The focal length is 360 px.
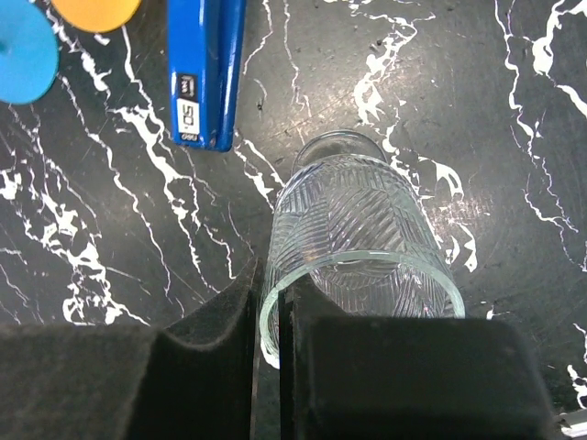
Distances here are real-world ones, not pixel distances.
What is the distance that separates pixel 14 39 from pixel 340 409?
0.338 metres

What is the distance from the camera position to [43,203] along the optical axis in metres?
0.283

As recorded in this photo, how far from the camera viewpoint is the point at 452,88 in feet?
0.744

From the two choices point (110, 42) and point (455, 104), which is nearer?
point (455, 104)

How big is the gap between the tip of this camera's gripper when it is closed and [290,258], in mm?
30

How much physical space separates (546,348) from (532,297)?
0.133 feet

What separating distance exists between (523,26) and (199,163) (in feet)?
0.734

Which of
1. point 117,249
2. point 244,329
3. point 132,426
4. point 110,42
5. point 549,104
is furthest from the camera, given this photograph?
point 117,249

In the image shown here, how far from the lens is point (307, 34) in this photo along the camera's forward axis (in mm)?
232

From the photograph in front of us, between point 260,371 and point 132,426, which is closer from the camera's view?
point 132,426

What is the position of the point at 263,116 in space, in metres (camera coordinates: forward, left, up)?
(0.246, 0.021, 0.073)

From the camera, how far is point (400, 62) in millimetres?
228

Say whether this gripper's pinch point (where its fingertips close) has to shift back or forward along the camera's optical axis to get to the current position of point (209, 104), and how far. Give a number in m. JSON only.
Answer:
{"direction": "forward", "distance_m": 0.069}

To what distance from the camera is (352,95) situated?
0.236 metres

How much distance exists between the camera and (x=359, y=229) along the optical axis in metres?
0.115

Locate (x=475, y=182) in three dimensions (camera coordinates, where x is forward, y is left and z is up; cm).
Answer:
(23.6, -12.0, 2.7)

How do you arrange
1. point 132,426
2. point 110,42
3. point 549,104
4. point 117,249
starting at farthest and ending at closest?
point 117,249 > point 110,42 > point 549,104 > point 132,426

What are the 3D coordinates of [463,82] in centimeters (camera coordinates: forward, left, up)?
(22.5, -10.7, 8.8)

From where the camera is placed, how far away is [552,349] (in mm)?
252

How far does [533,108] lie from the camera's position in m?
0.223

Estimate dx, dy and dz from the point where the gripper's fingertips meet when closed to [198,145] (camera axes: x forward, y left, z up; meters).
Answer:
(0.076, 0.052, 0.066)

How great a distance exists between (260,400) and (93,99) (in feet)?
0.870

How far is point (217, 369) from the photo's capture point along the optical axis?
4.9 centimetres

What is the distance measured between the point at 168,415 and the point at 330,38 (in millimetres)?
241

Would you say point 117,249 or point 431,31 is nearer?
point 431,31

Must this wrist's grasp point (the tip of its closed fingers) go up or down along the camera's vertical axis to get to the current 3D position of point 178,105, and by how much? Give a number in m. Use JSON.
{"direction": "up", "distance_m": 0.087}

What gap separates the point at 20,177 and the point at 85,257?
0.080m
